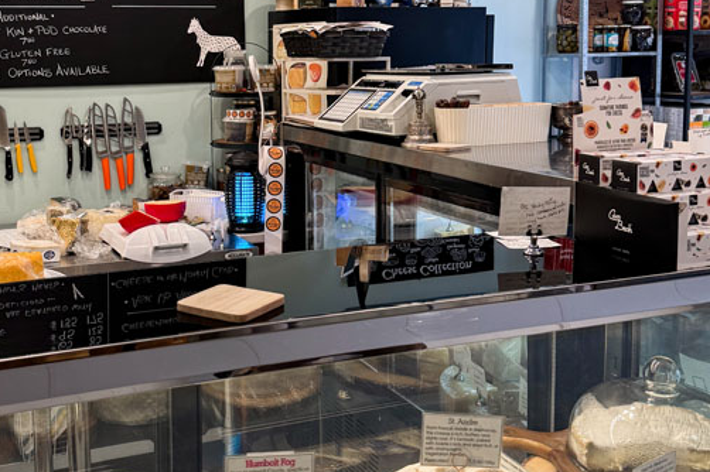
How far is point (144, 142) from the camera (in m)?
4.63
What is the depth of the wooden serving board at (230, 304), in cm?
147.9
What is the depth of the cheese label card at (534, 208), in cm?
199.5
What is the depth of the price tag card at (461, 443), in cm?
143.2
